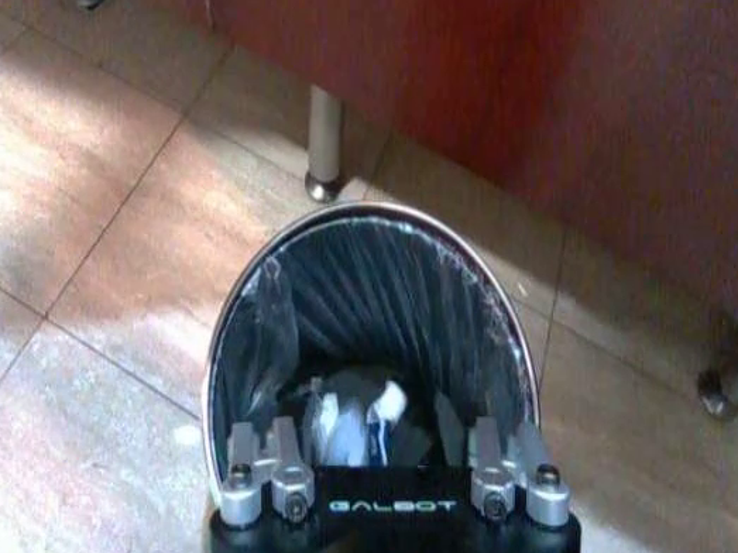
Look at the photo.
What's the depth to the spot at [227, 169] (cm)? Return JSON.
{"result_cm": 75.2}
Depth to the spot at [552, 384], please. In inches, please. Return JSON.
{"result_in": 26.5}
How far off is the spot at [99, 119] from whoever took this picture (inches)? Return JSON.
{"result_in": 29.6}
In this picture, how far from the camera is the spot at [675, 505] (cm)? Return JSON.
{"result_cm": 63.2}
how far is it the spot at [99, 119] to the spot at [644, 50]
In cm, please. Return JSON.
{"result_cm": 77.4}
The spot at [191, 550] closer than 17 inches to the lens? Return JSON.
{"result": false}
